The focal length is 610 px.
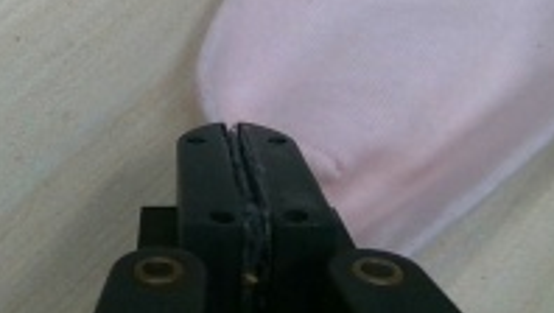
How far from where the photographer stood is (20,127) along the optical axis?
0.358 feet

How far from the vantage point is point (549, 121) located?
140mm

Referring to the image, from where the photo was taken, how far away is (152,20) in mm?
122

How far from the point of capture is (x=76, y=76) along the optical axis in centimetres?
11.5

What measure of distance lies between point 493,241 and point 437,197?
14 mm

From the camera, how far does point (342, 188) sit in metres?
0.105

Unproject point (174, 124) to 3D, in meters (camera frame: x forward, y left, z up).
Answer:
(0.118, 0.020, 0.006)

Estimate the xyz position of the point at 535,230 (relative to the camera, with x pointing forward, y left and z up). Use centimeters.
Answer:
(13.2, -5.1, -1.5)

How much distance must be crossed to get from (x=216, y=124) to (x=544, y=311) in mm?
74

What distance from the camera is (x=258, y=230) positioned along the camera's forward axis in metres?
0.079

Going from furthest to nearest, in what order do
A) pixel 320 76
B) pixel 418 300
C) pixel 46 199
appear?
pixel 320 76
pixel 46 199
pixel 418 300

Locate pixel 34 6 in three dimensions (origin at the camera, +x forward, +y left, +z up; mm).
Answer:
(116, 49, 30)

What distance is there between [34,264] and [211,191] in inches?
1.69

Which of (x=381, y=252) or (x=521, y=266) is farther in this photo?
(x=521, y=266)

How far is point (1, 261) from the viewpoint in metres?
0.102

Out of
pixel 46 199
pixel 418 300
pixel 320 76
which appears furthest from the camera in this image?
pixel 320 76

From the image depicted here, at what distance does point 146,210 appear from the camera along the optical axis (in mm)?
89

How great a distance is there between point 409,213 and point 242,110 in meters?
0.040

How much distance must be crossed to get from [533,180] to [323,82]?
4.8 cm

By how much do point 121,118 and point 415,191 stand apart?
0.060m

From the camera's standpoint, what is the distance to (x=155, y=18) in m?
0.123
